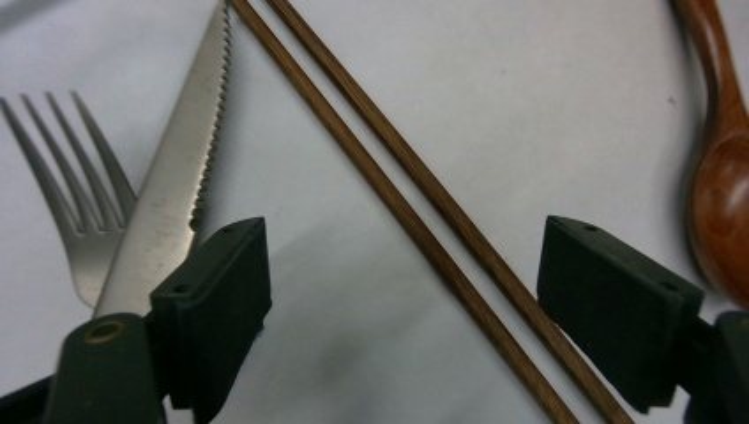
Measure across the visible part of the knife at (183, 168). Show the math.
Physical size ≈ 1.6 cm
Opposite edges: (153, 156), (204, 176)
Size in pixels = √((204 - 153)² + (176 - 156)²) = 55 px
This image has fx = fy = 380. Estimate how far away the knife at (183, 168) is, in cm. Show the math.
Depth = focal length × physical size / size in pixels = 380 × 1.6 / 55 = 11.1 cm
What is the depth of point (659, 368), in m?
0.07
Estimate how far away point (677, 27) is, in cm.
14.6
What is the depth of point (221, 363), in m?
0.07
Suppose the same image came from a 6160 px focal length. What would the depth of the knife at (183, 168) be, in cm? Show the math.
Depth = focal length × physical size / size in pixels = 6160 × 1.6 / 55 = 179.2 cm
